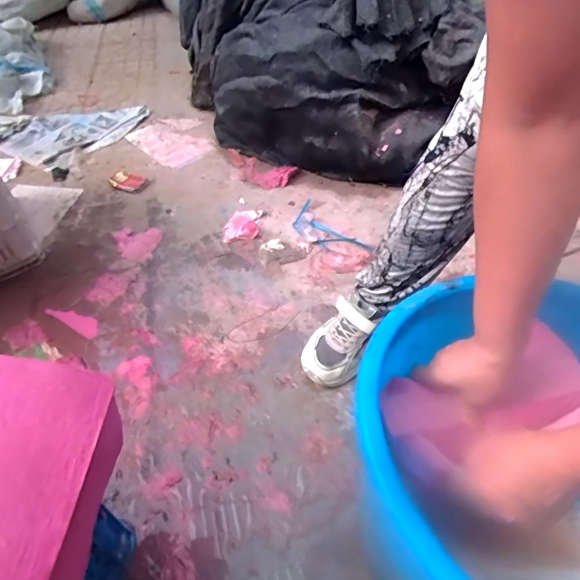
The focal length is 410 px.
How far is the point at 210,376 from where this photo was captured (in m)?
0.73

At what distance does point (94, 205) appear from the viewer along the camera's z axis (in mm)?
1036

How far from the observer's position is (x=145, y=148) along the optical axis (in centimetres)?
121.9

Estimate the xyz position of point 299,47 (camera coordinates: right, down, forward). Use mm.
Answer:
(22, -577, 961)

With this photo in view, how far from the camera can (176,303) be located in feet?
2.72

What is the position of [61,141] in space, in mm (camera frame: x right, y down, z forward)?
(-697, -452, 1209)

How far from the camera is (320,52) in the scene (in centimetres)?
96.1

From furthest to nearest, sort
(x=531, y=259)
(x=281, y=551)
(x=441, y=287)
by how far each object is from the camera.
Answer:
(x=281, y=551) > (x=441, y=287) > (x=531, y=259)

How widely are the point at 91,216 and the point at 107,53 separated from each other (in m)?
1.16

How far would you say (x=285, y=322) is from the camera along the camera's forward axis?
2.667 ft

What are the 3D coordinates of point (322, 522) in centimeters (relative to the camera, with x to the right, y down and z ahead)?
(4.5, 32.5, 57.8)

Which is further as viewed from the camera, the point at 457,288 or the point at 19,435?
the point at 457,288

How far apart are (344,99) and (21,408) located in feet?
3.16

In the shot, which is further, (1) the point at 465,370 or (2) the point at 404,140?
(2) the point at 404,140

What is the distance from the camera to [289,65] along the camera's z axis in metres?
0.98

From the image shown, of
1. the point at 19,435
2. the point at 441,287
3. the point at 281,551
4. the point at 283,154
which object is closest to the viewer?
the point at 19,435

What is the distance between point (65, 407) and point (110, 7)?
2.33 meters

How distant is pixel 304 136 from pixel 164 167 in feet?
1.37

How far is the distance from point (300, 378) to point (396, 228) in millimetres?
310

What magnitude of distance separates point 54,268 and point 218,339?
0.43 meters

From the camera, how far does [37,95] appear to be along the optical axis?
1.39 m

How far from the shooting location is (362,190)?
3.615 ft

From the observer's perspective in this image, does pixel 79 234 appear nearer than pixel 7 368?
No
